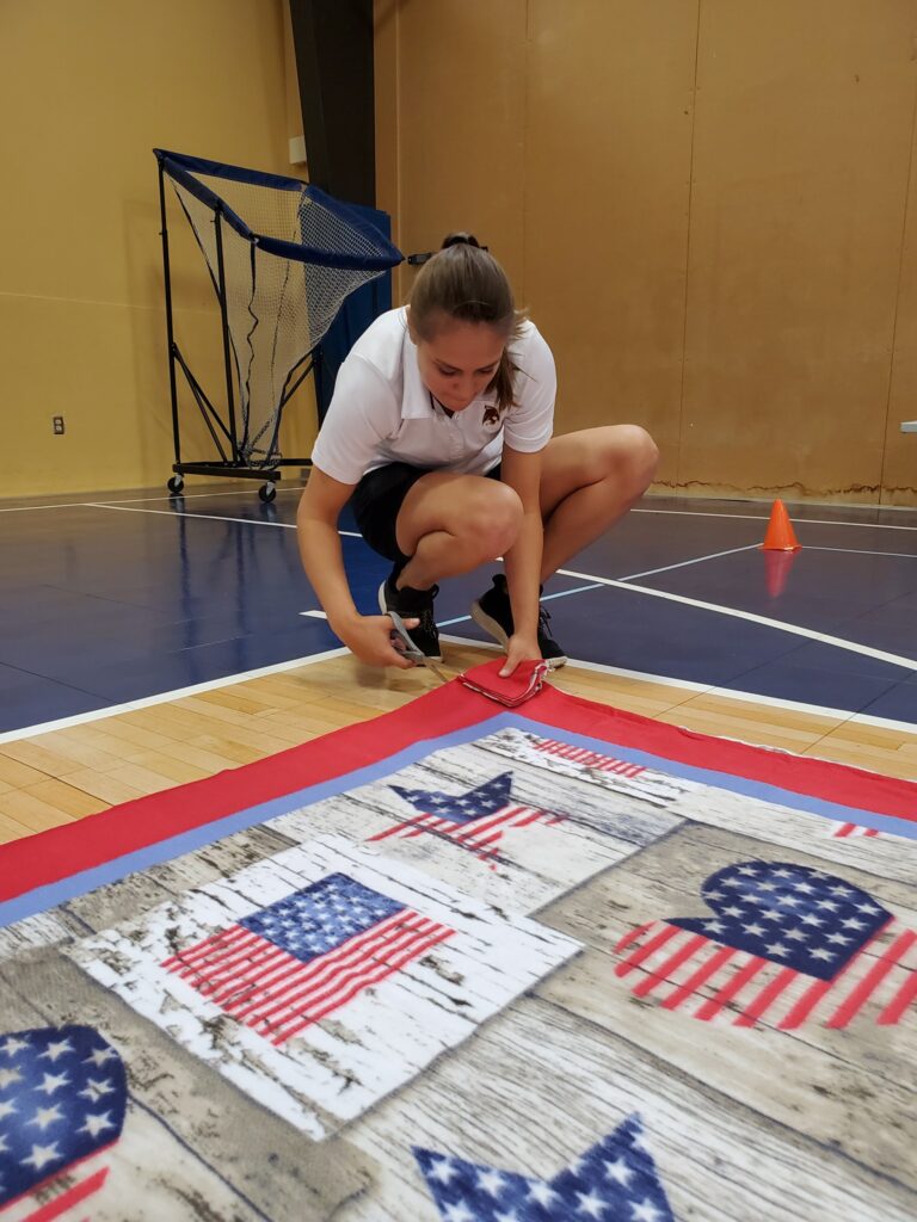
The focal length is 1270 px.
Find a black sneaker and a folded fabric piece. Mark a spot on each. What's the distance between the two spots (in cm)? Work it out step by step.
Black sneaker: pixel (502, 621), depth ≈ 262.6 cm
Folded fabric piece: pixel (506, 685), depth ≈ 233.0 cm
Difference in the image plane ≈ 11.6 cm
Depth difference = 262.6 − 233.0 = 29.6 cm
Straight-line distance = √(difference in the image plane² + depth difference²) = √(11.6² + 29.6²) = 31.8 cm
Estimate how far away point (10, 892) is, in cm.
177.8
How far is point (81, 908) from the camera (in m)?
1.755
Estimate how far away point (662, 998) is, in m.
1.645
